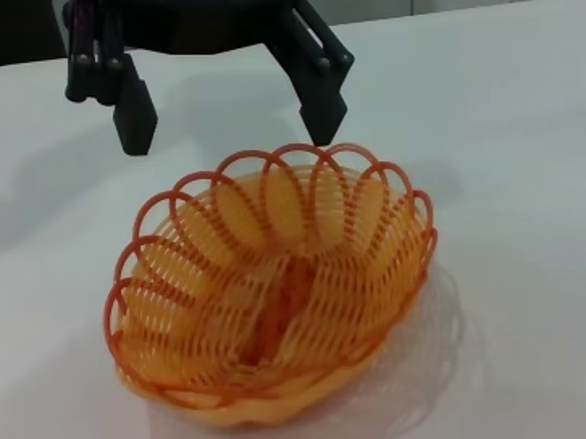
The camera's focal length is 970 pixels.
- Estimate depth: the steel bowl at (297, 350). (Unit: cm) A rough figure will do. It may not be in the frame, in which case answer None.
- None
